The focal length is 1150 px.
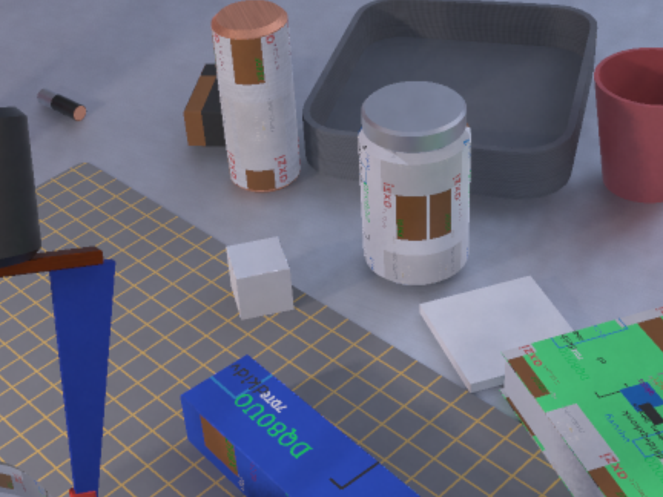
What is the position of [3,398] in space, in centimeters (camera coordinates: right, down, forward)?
(-19.9, 9.2, 68.6)

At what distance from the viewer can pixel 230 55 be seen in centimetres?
77.0

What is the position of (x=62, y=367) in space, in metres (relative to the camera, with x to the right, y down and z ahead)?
(-0.112, 0.050, 0.471)

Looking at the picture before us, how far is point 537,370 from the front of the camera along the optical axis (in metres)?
0.644

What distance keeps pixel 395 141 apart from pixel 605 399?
0.185 metres

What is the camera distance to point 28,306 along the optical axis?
2.469 ft

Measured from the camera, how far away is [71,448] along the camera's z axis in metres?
0.476

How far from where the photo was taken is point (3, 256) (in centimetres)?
43.2

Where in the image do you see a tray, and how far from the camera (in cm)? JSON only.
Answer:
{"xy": [478, 60], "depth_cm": 96.8}

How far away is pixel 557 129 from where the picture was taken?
880 mm

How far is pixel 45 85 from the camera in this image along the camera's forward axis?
989 millimetres

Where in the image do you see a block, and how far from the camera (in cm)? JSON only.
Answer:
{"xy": [260, 278], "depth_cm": 71.5}

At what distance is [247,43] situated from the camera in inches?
29.95
